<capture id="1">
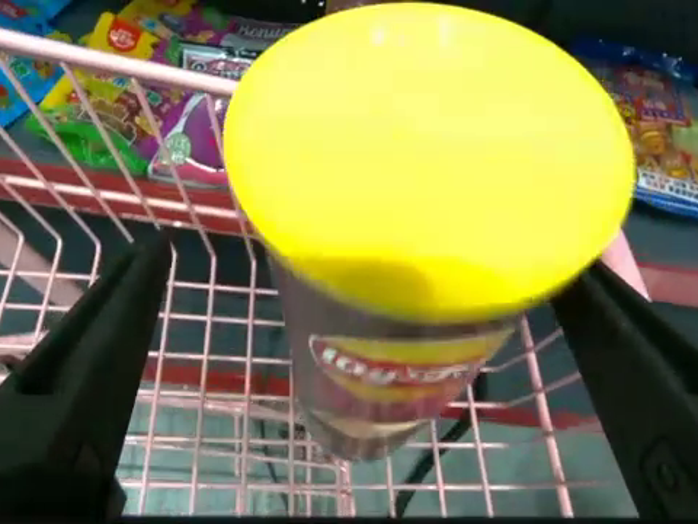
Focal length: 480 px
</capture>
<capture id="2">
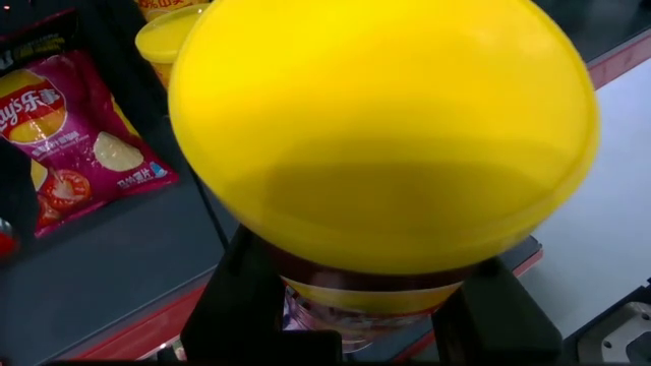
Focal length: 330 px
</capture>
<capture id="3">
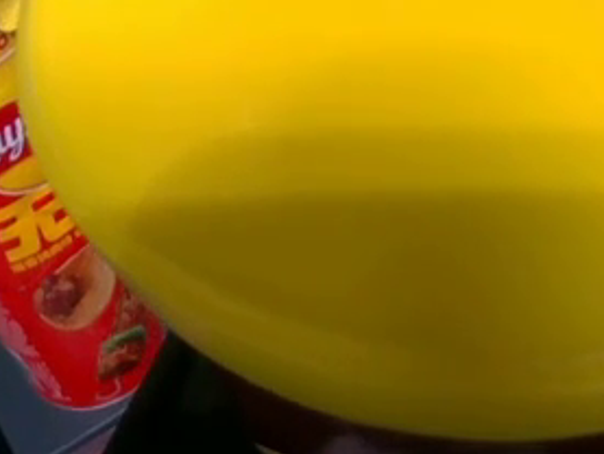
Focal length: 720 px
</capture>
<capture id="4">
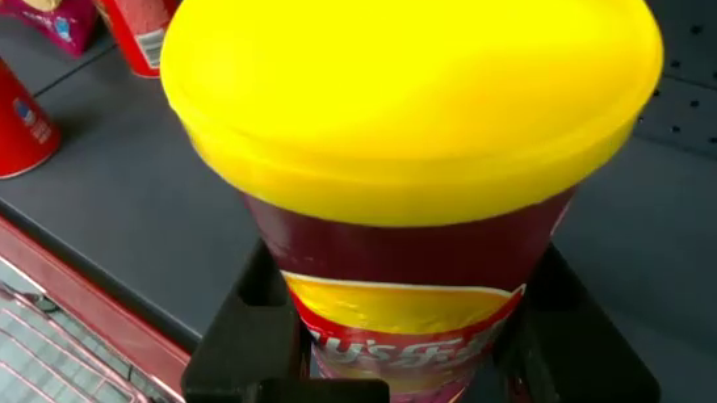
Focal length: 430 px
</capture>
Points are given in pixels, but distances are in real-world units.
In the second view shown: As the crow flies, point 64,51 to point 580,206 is 160.8 cm.
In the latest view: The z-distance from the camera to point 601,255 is 26.7 cm.
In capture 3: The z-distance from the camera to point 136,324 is 29.5 cm.
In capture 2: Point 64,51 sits 36.3 cm from the camera.
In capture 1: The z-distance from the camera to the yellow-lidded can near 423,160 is 8.0 cm.
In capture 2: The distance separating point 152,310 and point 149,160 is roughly 17.7 cm.
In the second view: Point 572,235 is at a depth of 126.4 cm.
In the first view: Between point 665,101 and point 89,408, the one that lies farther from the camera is point 665,101.
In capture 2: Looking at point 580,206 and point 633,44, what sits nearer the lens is point 633,44.
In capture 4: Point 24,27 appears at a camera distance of 47.6 cm.
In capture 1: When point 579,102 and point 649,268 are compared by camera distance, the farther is point 649,268.
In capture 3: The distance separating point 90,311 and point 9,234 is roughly 5.2 cm.
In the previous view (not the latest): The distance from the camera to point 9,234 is 23.1 cm.
